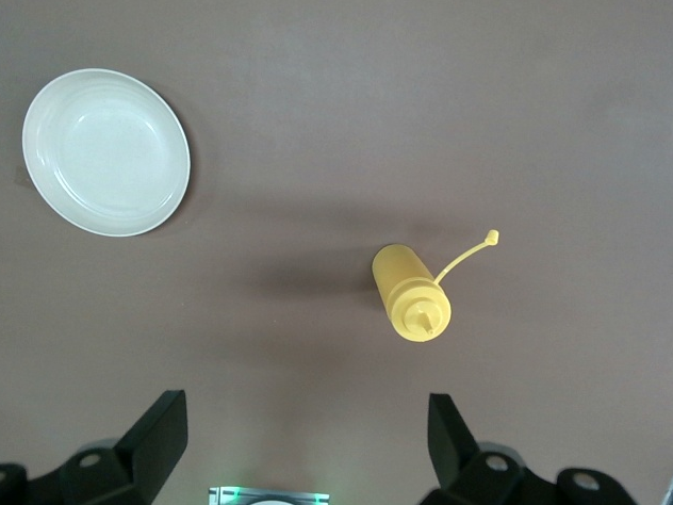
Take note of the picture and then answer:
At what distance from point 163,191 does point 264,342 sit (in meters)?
0.25

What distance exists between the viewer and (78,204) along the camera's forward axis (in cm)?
52.8

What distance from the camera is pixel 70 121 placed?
0.50 meters

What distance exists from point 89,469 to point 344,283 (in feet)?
1.58

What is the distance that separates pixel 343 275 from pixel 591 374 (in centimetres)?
42.0

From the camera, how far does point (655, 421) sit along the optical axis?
0.66 meters

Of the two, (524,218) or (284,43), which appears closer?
(284,43)

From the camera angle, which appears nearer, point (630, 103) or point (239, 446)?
point (630, 103)

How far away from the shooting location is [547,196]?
0.55m

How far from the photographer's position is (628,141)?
53.6cm

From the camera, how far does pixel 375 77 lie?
50.6cm

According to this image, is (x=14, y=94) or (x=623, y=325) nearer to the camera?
(x=14, y=94)

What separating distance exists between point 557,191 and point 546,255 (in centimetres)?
9.0

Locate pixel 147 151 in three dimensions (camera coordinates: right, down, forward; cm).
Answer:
(-23.8, -12.7, 51.7)

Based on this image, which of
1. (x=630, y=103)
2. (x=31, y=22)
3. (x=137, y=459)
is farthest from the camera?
(x=630, y=103)

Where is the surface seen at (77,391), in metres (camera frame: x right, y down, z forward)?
(-0.389, 0.209, 0.614)

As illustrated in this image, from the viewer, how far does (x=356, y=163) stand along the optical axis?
0.53 metres

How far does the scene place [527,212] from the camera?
55.8 centimetres

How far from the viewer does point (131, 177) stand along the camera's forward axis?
525 millimetres

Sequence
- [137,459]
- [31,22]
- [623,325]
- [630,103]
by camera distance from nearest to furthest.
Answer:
1. [137,459]
2. [31,22]
3. [630,103]
4. [623,325]

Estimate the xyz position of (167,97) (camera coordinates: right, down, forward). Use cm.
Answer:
(-20.8, -19.1, 50.6)

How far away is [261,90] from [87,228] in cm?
28.4

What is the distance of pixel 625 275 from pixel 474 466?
2.026 ft
